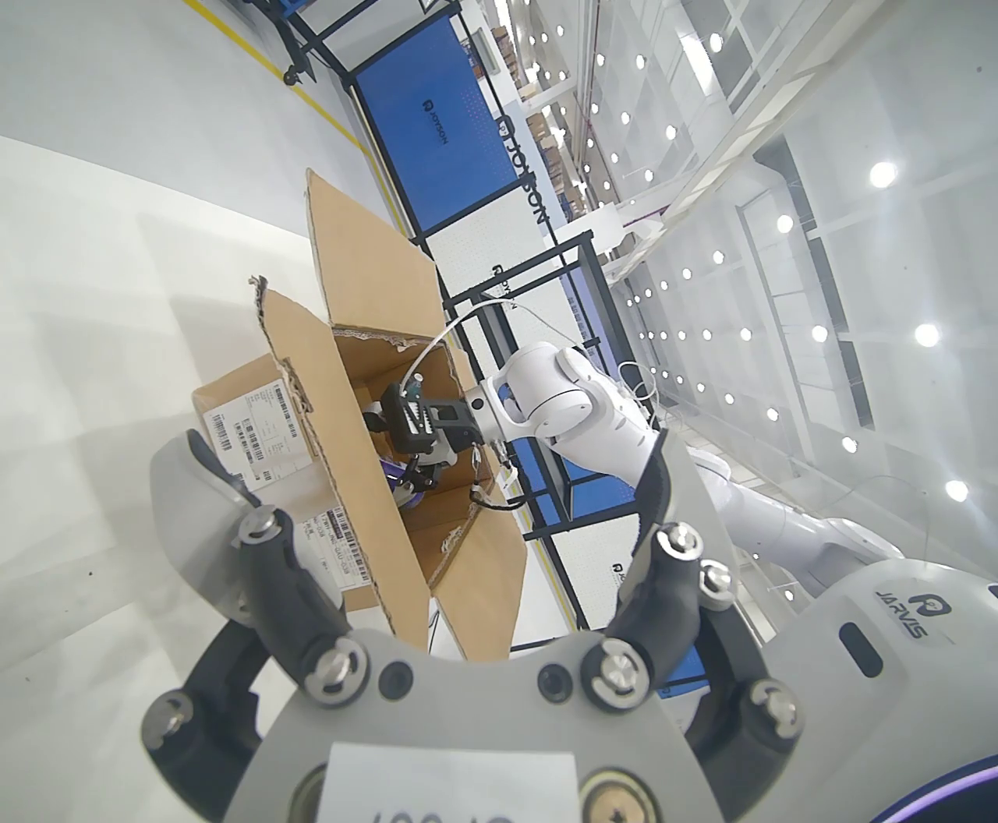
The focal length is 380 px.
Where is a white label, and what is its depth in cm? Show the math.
Location: (254, 432)
Edges: (240, 398), (277, 478)
Apparent span = sqrt((277 - 240)**2 + (478 - 398)**2) = 88 px
Real span ~ 7.7 cm
Depth = focal length * real span / apparent span = 380 * 7.7 / 88 = 33.2 cm
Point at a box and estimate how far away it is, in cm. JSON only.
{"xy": [455, 549], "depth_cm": 37.1}
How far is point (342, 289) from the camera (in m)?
0.31
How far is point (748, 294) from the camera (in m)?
4.77
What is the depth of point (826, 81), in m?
3.07
